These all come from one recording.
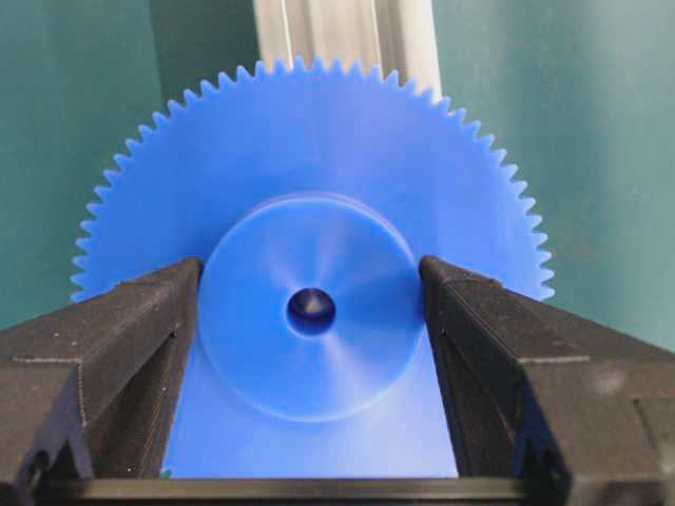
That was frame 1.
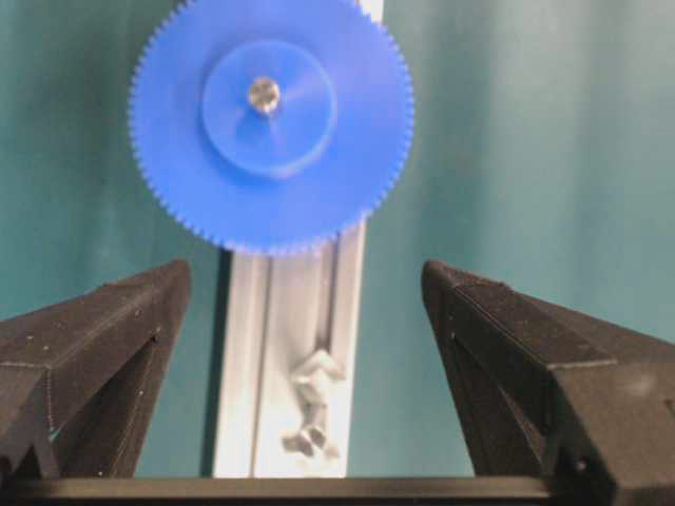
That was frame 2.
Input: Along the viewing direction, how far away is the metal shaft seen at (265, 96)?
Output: 0.270 metres.
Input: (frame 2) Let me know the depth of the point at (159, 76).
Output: 0.301 metres.
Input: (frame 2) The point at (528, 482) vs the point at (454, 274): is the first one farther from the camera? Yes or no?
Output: No.
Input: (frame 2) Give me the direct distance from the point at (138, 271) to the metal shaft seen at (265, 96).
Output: 0.128 metres.
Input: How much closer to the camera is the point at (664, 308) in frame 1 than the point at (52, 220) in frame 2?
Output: 0.099 metres.
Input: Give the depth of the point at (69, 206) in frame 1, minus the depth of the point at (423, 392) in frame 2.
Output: -0.056 metres.
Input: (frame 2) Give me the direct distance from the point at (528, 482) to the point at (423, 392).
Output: 0.254 metres.
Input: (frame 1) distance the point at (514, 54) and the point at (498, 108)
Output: 0.021 metres.
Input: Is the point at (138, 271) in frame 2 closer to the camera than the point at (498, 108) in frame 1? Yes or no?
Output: No.
